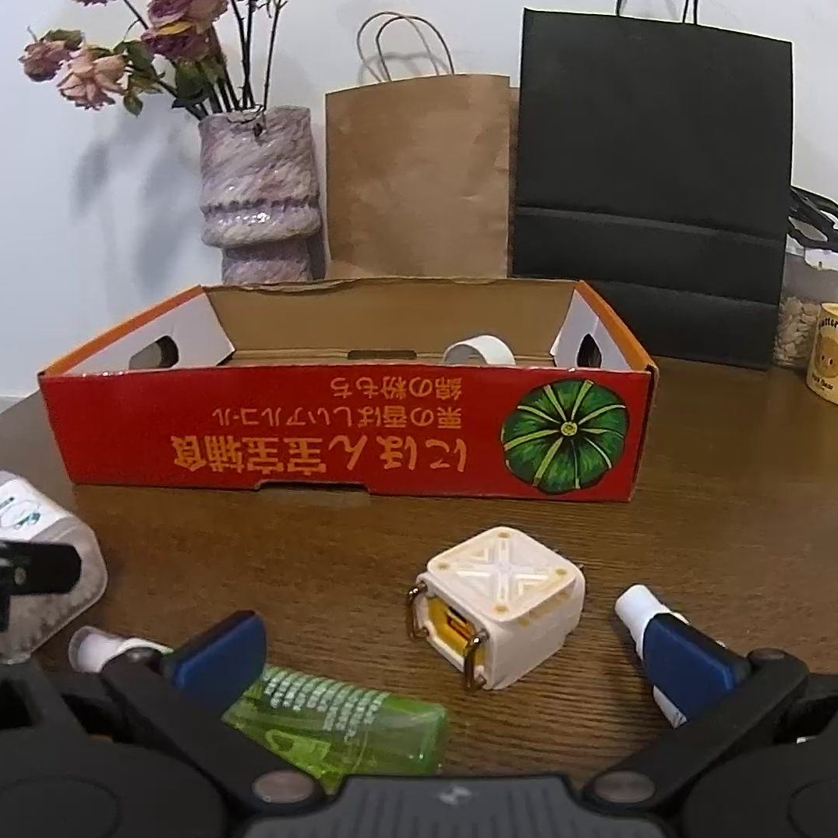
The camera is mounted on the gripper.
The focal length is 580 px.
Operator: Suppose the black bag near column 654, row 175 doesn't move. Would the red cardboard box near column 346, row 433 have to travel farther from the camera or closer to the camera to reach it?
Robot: farther
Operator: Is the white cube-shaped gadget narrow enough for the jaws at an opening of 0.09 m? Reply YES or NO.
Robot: YES
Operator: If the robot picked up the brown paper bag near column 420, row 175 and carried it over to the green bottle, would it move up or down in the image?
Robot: down
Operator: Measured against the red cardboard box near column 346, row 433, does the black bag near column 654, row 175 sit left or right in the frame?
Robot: right
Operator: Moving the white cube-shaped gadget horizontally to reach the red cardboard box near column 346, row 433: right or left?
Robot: left
